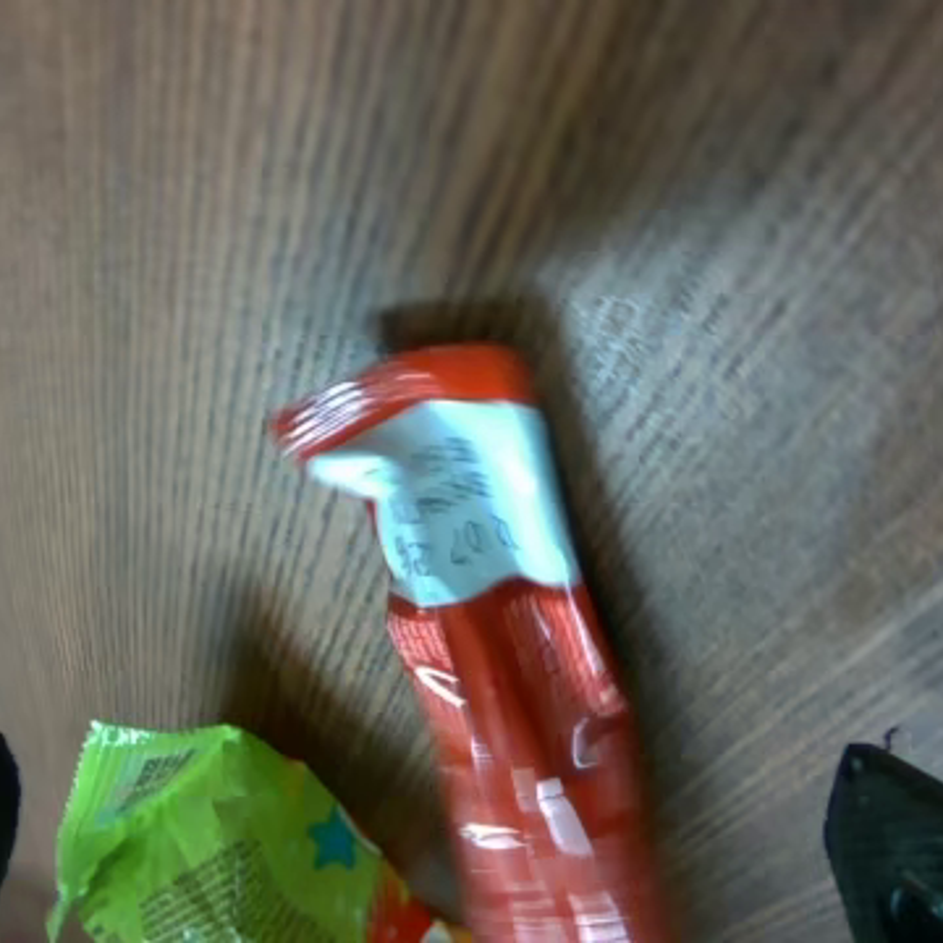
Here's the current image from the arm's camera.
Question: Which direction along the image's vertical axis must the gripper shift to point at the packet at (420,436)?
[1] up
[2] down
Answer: 1

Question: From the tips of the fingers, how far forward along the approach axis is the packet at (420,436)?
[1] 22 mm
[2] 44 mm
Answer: 1

